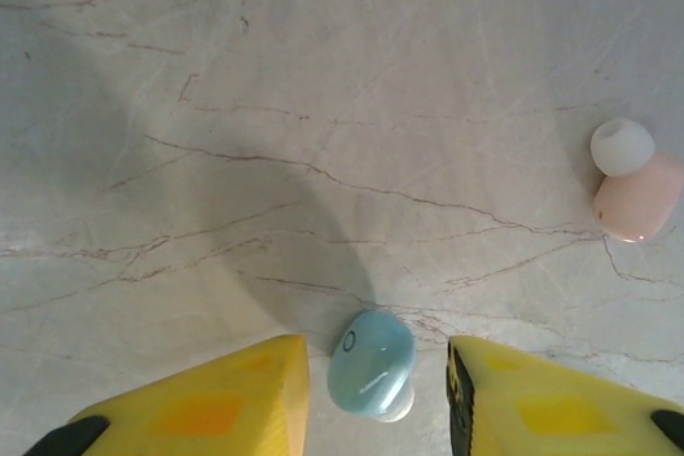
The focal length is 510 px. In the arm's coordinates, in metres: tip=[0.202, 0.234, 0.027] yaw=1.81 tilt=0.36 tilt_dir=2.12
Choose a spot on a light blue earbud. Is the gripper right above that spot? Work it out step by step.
Light blue earbud: at (371, 363)
Where the gripper would land: (362, 334)
Error right in the image ≈ 0.001 m
Error up in the image ≈ -0.004 m
Image right, in the arm's axes = (cos(yaw), sin(yaw)) = (cos(1.81), sin(1.81)) = (-0.237, 0.972)
Image up, in the arm's axes = (-sin(yaw), cos(yaw)) = (-0.972, -0.237)
Move = error right × image right + error up × image up = 0.001 × (-0.237, 0.972) + (-0.004) × (-0.972, -0.237) = (0.004, 0.002) m
Goal = tip + move = (0.202, 0.234) + (0.004, 0.002) = (0.206, 0.236) m
Distance to move = √(0.004² + 0.002²) = 0.004 m
Lined up (within 0.02 m)? 0.004 < 0.02, so yes
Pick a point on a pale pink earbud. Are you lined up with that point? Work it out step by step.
Pale pink earbud: at (638, 197)
Where the gripper would land: (362, 334)
Error right in the image ≈ 0.062 m
Error up in the image ≈ 0.022 m
Image right, in the arm's axes = (cos(yaw), sin(yaw)) = (cos(1.81), sin(1.81)) = (-0.237, 0.972)
Image up, in the arm's axes = (-sin(yaw), cos(yaw)) = (-0.972, -0.237)
Move = error right × image right + error up × image up = 0.062 × (-0.237, 0.972) + 0.022 × (-0.972, -0.237) = (-0.036, 0.055) m
Goal = tip + move = (0.202, 0.234) + (-0.036, 0.055) = (0.166, 0.289) m
Distance to move = √((-0.036)² + 0.055²) = 0.066 m
Lined up (within 0.02 m)? 0.066 ≥ 0.02, so no
